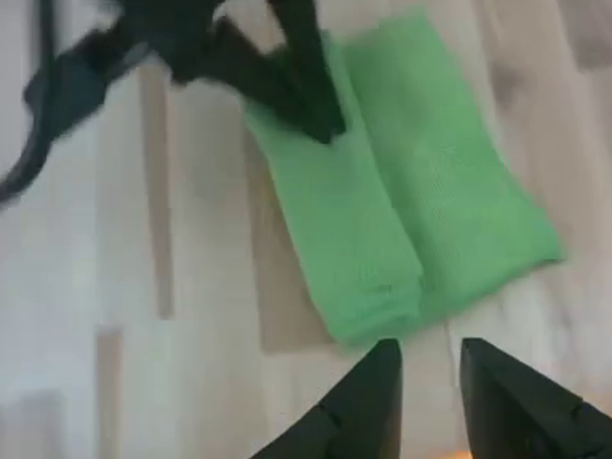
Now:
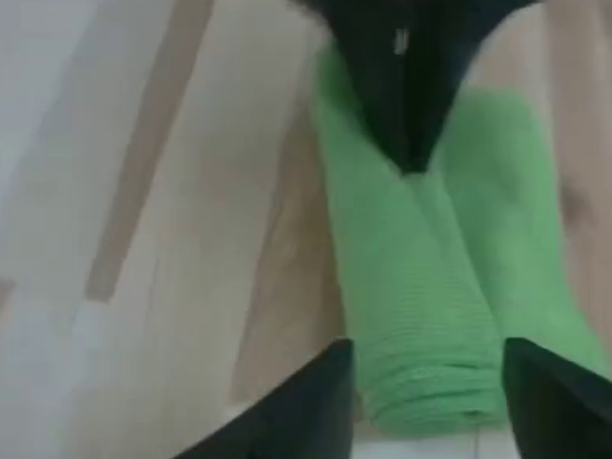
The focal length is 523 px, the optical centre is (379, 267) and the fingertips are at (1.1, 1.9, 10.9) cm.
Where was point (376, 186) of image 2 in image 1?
[306, 164]
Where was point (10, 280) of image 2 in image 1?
[119, 326]
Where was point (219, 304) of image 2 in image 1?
[238, 295]
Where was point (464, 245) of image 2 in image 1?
[382, 183]
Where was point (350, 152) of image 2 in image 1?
[279, 149]
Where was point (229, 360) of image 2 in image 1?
[255, 332]
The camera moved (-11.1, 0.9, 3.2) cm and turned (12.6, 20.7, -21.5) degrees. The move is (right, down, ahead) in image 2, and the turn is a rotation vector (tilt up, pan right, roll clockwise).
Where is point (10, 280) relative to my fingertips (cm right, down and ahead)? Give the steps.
Match in image 1: (119, 326)
Lens distortion: small
Without the rotation = (119, 326) rotated by (-12.6, -20.7, 21.5) degrees = (-228, 302)
Shift in x = -228 - 10 = -238 px
Pixels from centre = -228 - 379 = -607 px
Depth = (focal length × move right - pixels from centre × move ahead) / shift = (523 × (-11.1) - (-607) × 3.2) / (-238) = (-5805.3 - (-1942.4)) / (-238) = -3862.9 / (-238) = 16.2 cm
Right of the camera ≈ -11.6 cm
Down from the camera ≈ 0.4 cm
From the fingertips = (right, down, depth) - fingertips = (-11.6, 0.4, 16.2) - (1.1, 1.9, 10.9) = (-12.7, -1.5, 5.3) cm
Between the fingers? no
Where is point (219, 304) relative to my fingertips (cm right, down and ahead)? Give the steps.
Match in image 1: (238, 295)
Lens distortion: small
Without the rotation = (238, 295) rotated by (-12.6, -20.7, 21.5) degrees = (-27, 321)
Shift in x = -27 - 219 = -246 px
Pixels from centre = -27 - 379 = -406 px
Depth = (focal length × move right - pixels from centre × move ahead) / shift = (523 × (-11.1) - (-406) × 3.2) / (-246) = (-5805.3 - (-1299.2)) / (-246) = -4506.1 / (-246) = 18.3 cm
Right of the camera = (x - centre x) × depth / focal length = (219 - 379) × 18.3 / 523 = -5.6 cm
Down from the camera = (y - centre y) × depth / focal length = (304 - 267) × 18.3 / 523 = 1.3 cm
From the fingertips = (right, down, depth) - fingertips = (-5.6, 1.3, 18.3) - (1.1, 1.9, 10.9) = (-6.7, -0.6, 7.4) cm
Between the fingers? no
